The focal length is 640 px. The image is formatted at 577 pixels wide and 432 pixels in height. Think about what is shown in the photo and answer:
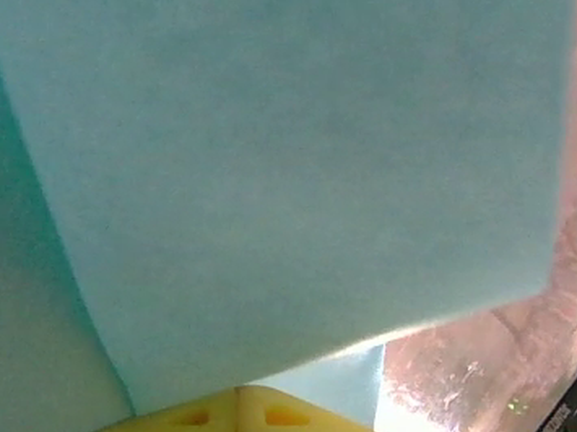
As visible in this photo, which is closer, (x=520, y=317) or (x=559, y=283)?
(x=520, y=317)

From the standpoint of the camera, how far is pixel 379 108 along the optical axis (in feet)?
0.227

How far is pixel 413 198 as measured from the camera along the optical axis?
80 millimetres

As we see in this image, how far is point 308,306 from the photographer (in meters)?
0.083

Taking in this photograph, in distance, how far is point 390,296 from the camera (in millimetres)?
90

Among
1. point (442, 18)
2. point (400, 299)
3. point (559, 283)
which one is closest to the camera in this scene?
point (442, 18)

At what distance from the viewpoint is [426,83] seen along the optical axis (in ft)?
0.232

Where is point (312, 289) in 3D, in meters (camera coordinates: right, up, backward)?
(0.003, -0.009, -0.082)

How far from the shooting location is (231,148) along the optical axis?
63 mm

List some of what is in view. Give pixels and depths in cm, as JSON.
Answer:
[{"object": "light-blue paper", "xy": [273, 163], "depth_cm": 6.6}]

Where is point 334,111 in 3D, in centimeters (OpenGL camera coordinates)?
(0.5, 1.1, -6.6)

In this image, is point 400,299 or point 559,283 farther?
point 559,283

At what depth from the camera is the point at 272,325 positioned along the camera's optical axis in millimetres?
83

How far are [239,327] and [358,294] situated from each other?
0.017 meters

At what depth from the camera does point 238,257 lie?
72 mm

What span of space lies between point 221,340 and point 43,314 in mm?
25

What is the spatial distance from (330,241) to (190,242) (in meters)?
0.018

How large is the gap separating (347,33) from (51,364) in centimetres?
4.5
